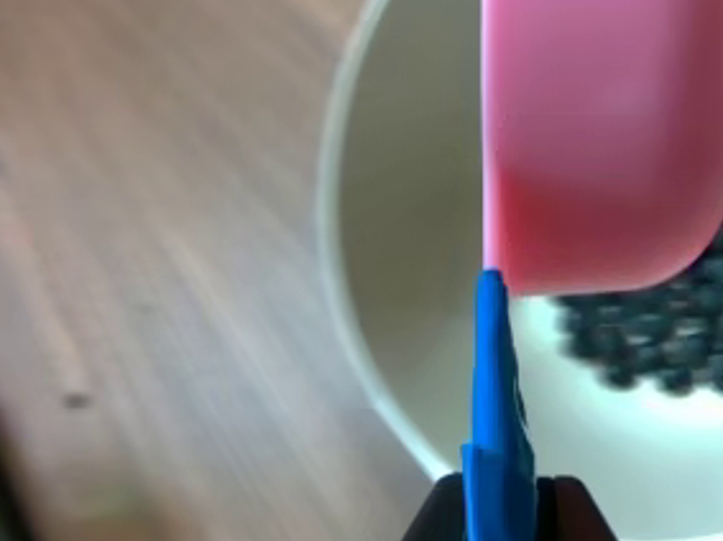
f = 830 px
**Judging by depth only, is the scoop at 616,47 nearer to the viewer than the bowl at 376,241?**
yep

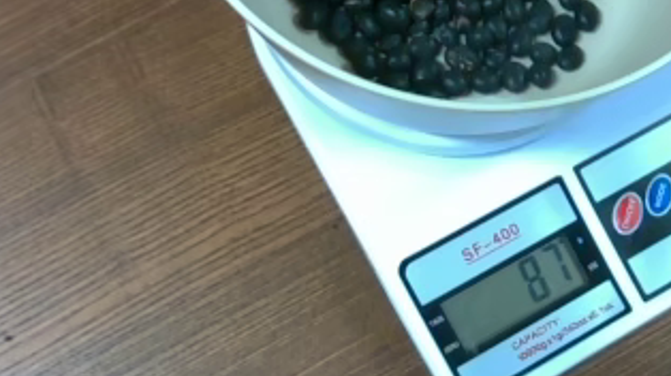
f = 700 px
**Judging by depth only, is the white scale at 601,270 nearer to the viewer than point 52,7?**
yep

